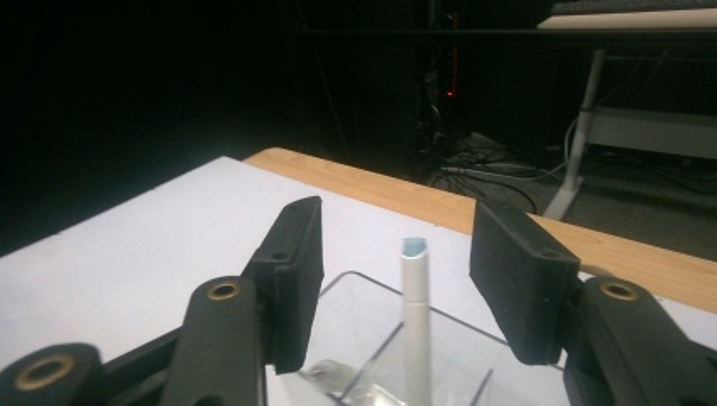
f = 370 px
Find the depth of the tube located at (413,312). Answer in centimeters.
approximately 16.7cm
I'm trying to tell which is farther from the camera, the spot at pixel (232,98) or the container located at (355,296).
the spot at pixel (232,98)
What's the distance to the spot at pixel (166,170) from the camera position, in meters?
approximately 0.910m
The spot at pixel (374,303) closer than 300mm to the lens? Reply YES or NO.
YES
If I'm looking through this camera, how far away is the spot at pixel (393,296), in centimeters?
approximately 18.7cm
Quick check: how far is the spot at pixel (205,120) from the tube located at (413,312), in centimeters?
approximately 102.1cm
